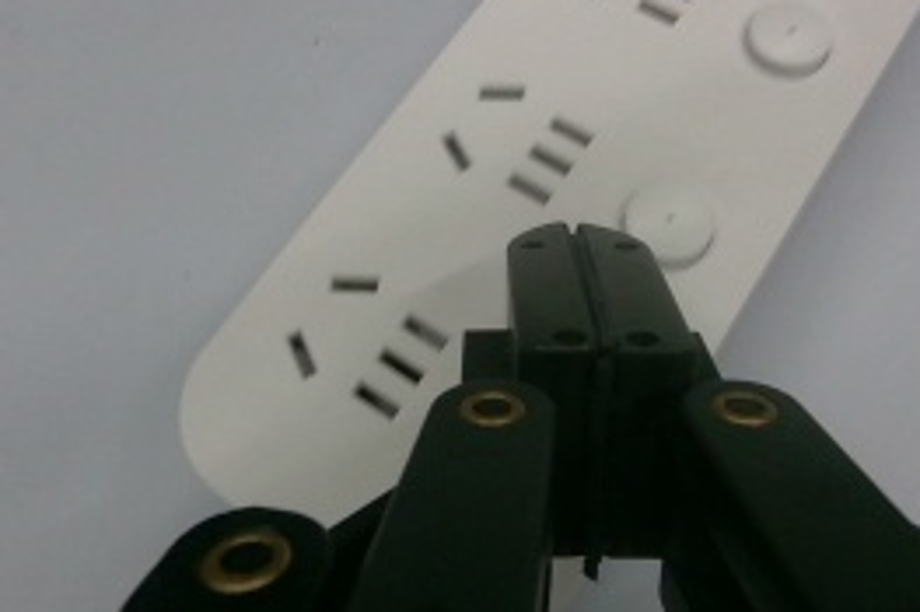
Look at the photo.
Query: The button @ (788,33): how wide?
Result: 1.4 cm
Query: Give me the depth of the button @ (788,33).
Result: 13.1 cm
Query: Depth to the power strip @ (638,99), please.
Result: 13.0 cm
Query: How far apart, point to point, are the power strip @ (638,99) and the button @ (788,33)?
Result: 2.9 cm
